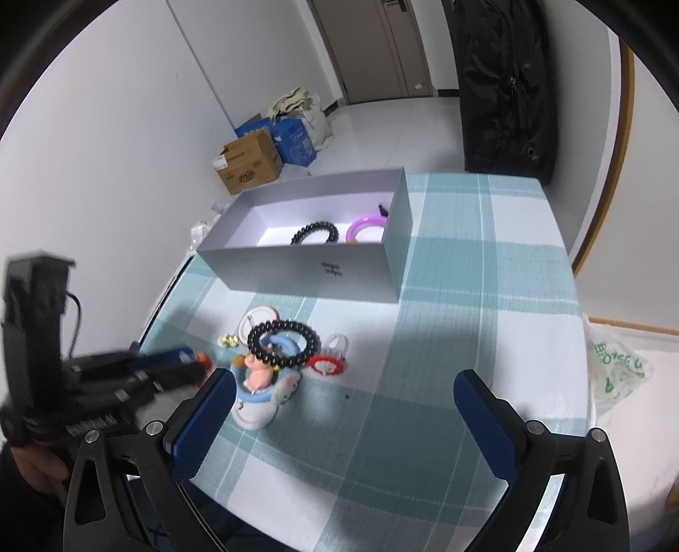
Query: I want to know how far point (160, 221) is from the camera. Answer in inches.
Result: Around 34.4 inches
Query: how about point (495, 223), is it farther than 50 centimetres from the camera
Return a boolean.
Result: False
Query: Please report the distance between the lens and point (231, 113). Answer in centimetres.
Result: Around 106.5 centimetres
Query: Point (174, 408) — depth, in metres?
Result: Around 0.193 metres
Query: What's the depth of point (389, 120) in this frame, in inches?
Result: Around 59.5 inches
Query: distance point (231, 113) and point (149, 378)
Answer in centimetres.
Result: Around 147.8 centimetres
